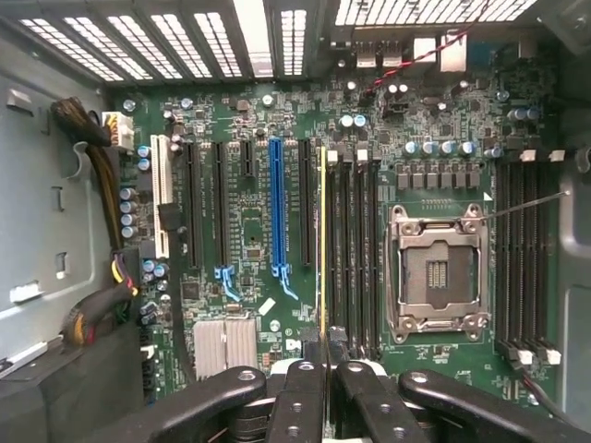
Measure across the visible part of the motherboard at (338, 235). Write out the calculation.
Physical size: about 30.9 cm
Edges: (139, 246), (556, 224)
Apparent size = sqrt((556 - 139)^2 + (246 - 224)^2) = 418 px
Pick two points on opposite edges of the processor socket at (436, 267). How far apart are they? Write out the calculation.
Physical size: about 8.3 cm
Edges: (436, 219), (437, 332)
Apparent size = sqrt((437 - 436)^2 + (332 - 219)^2) = 113 px
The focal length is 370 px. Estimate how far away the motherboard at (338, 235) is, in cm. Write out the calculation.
Distance = focal length * physical size / apparent size = 370 * 30.9 / 418 = 27.4 cm
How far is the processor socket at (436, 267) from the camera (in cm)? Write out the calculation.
Distance = focal length * physical size / apparent size = 370 * 8.3 / 113 = 27.2 cm
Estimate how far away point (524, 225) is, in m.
0.266
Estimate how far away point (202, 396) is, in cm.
8.9
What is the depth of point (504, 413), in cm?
8.4
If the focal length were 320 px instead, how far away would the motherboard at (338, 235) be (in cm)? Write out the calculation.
Distance = focal length * physical size / apparent size = 320 * 30.9 / 418 = 23.7 cm
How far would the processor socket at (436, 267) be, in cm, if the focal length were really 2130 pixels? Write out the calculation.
Distance = focal length * physical size / apparent size = 2130 * 8.3 / 113 = 156.5 cm
